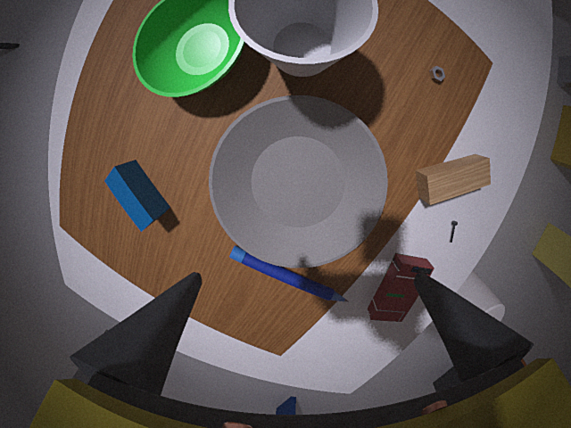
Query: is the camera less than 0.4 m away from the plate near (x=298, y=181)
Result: Yep.
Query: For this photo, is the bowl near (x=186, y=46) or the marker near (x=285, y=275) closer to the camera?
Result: The bowl.
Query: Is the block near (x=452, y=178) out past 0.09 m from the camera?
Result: Yep.
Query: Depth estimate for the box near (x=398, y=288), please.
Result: About 0.218 m.
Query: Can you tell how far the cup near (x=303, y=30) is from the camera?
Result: About 0.149 m.
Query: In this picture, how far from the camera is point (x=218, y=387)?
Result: About 1.770 m.
